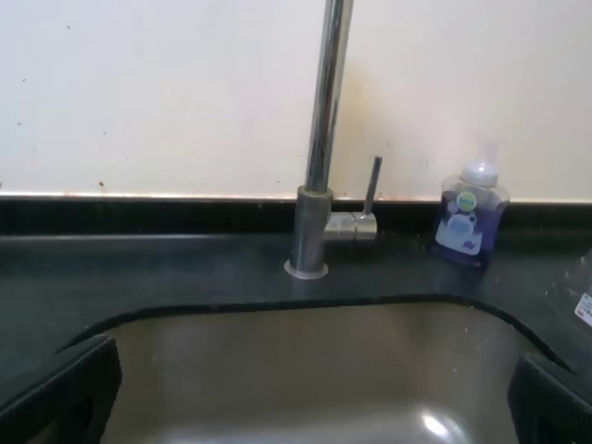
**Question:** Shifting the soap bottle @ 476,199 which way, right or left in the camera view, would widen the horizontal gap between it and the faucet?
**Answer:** right

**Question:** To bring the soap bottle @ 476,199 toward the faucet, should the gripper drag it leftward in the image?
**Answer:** yes

